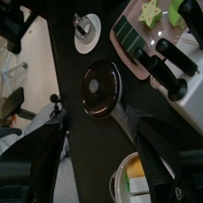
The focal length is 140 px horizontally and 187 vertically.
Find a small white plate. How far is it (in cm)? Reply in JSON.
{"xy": [89, 41], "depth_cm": 41.9}
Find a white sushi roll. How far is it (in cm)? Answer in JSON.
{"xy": [81, 23], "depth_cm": 40.4}
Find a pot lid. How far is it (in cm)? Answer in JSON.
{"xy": [99, 85], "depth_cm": 33.6}
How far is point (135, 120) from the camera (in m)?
0.12
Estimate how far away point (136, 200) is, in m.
0.24
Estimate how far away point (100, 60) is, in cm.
35.9
